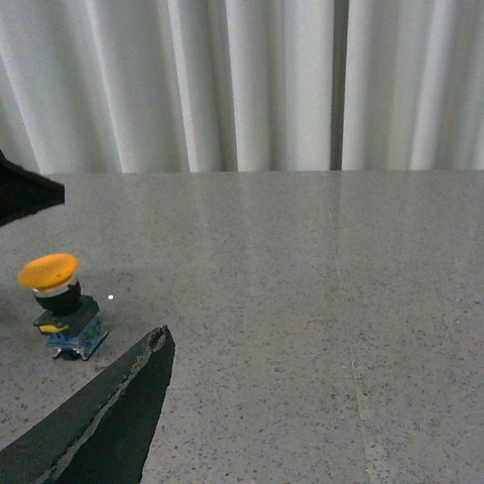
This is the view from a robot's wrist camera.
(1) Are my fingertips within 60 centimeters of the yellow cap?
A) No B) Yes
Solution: B)
